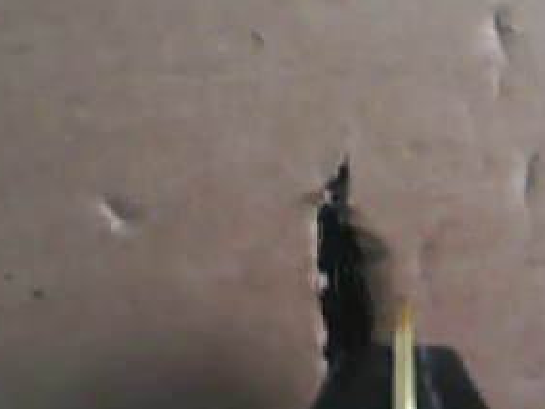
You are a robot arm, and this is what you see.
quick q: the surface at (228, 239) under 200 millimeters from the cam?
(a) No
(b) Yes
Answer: b
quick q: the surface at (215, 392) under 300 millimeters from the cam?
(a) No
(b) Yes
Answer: b
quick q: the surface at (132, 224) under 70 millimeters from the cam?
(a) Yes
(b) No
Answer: b
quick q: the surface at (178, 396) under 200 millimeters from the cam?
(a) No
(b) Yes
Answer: b
